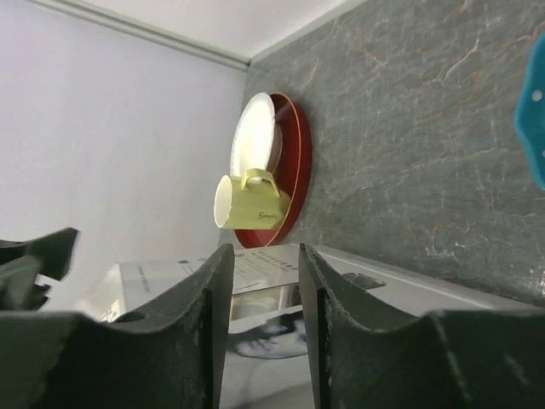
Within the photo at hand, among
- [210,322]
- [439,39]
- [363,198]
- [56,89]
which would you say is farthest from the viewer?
[56,89]

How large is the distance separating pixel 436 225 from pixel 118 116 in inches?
29.37

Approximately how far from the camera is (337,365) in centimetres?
6.7

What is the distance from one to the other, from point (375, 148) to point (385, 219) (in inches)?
3.47

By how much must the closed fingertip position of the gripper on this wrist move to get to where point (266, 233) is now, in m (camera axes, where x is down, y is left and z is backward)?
(0.032, 0.007, -0.471)

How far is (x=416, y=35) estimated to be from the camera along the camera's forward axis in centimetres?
36.5

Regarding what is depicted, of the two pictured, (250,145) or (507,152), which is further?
(250,145)

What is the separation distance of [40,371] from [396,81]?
1.389 ft

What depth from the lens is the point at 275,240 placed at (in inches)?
22.00

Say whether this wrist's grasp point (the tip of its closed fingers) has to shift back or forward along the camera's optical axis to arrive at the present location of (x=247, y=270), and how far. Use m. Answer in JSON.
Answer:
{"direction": "forward", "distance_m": 0.175}

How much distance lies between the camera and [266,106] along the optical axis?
609 millimetres

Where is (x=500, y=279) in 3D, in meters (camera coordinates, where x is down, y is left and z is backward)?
(0.059, -0.181, -0.261)

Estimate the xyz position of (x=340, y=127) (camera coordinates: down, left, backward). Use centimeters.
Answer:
(-11.0, -9.8, -46.9)

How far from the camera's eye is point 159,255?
2.924 feet

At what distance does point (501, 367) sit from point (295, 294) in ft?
0.758

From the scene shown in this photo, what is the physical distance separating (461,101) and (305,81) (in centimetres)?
31.3

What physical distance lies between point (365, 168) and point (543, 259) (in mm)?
211

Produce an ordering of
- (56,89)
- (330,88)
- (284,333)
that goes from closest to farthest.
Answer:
1. (284,333)
2. (330,88)
3. (56,89)

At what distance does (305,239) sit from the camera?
0.515 metres

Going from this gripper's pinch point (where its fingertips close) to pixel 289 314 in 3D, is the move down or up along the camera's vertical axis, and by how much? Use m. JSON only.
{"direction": "down", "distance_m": 0.051}

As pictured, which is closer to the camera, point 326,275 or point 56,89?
point 326,275

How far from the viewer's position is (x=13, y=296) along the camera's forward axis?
12.89 inches

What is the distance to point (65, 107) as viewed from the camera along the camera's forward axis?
29.39 inches

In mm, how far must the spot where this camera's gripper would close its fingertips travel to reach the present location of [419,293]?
161

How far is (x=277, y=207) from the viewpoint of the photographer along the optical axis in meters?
0.527

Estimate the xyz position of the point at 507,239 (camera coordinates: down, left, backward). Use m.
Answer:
(0.027, -0.186, -0.259)
